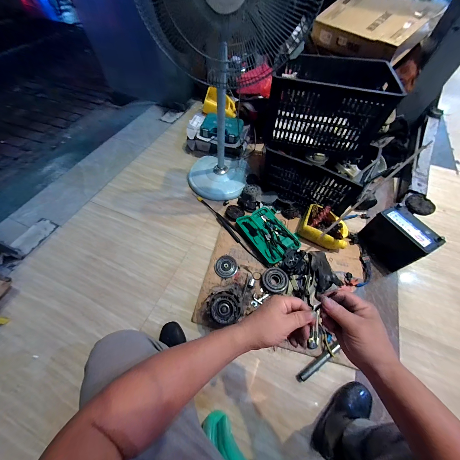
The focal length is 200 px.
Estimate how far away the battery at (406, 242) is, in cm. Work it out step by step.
Edges: (377, 213), (422, 258)
Real size: about 29.5 cm
Size in pixels = sqrt((422 - 377)^2 + (258 - 213)^2) = 64 px
Distance from the camera = focal length * real size / size in pixels = 200 * 29.5 / 64 = 92.2 cm
